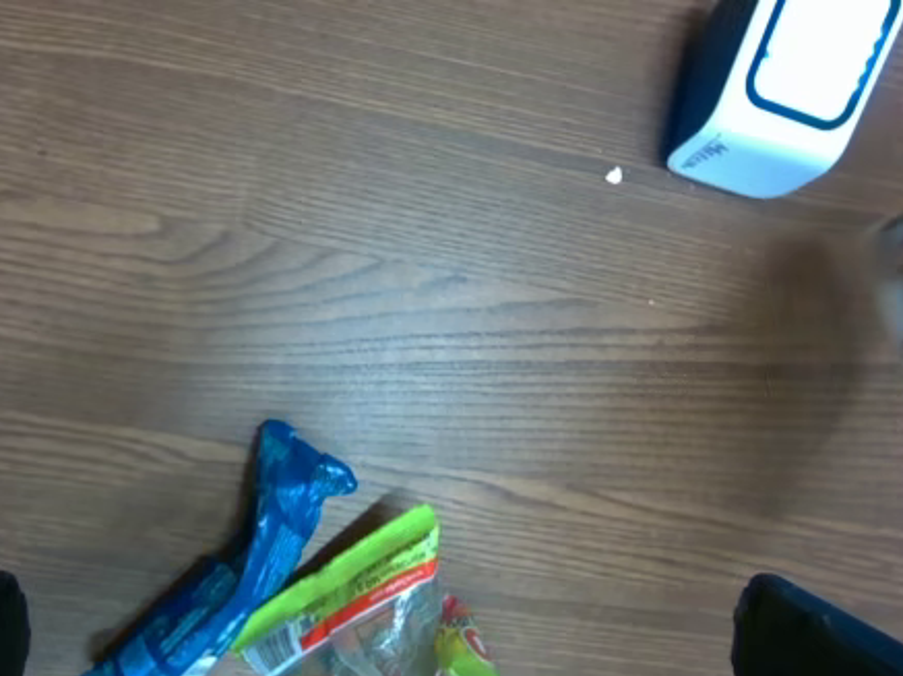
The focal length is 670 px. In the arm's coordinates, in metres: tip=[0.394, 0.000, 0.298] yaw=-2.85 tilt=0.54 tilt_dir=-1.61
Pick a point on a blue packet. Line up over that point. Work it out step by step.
Blue packet: pixel (164, 658)
Going straight down, the gripper lands at: (272, 459)
Gap right in the picture: about -0.053 m
Gap up in the picture: about -0.101 m
Picture right, in the arm's axes = (cos(yaw), sin(yaw)) = (cos(-2.85), sin(-2.85)) = (-0.958, -0.287)
Picture up, in the arm's axes = (-sin(yaw), cos(yaw)) = (0.287, -0.958)
Move = gap right * picture right + gap up * picture up = -0.053 * (-0.958, -0.287) + (-0.101) * (0.287, -0.958) = (0.022, 0.112) m
Goal = tip + move = (0.394, 0.000) + (0.022, 0.112) = (0.416, 0.112) m
Distance to move = sqrt(0.022^2 + 0.112^2) = 0.114 m
Lined up before the move (within 0.02 m)? 0.114 >= 0.02, so no
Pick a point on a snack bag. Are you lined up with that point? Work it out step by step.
Snack bag: pixel (360, 639)
Going straight down, the gripper lands at: (272, 459)
Gap right in the picture: about 0.046 m
Gap up in the picture: about -0.091 m
Picture right, in the arm's axes = (cos(yaw), sin(yaw)) = (cos(-2.85), sin(-2.85)) = (-0.958, -0.287)
Picture up, in the arm's axes = (-sin(yaw), cos(yaw)) = (0.287, -0.958)
Move = gap right * picture right + gap up * picture up = 0.046 * (-0.958, -0.287) + (-0.091) * (0.287, -0.958) = (-0.070, 0.074) m
Goal = tip + move = (0.394, 0.000) + (-0.070, 0.074) = (0.324, 0.074) m
Distance to move = sqrt((-0.070)^2 + 0.074^2) = 0.102 m
Lined up (within 0.02 m)? 0.102 >= 0.02, so no
